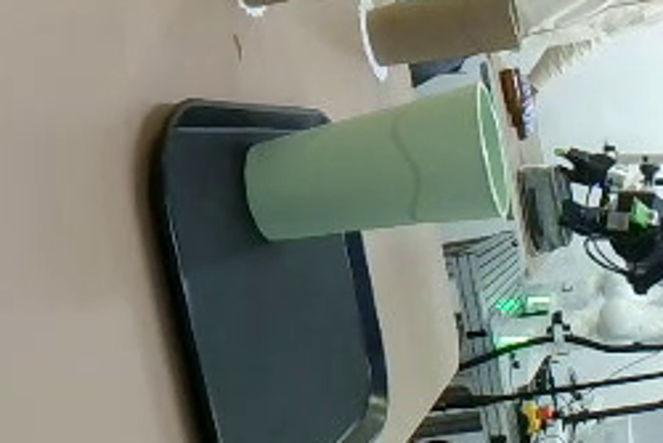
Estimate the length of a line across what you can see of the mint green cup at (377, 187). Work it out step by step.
Real size ≈ 6.9 cm
Edges: (370, 114), (382, 227)
Apparent size = √((382 - 370)² + (227 - 114)²) = 114 px
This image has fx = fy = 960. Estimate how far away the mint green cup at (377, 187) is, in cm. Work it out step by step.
Depth = focal length · real size / apparent size = 960 · 6.9 / 114 = 58.1 cm
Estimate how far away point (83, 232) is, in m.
0.41
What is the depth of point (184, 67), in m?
0.56
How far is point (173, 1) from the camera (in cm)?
54.9
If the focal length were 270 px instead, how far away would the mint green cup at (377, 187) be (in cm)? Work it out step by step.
Depth = focal length · real size / apparent size = 270 · 6.9 / 114 = 16.3 cm
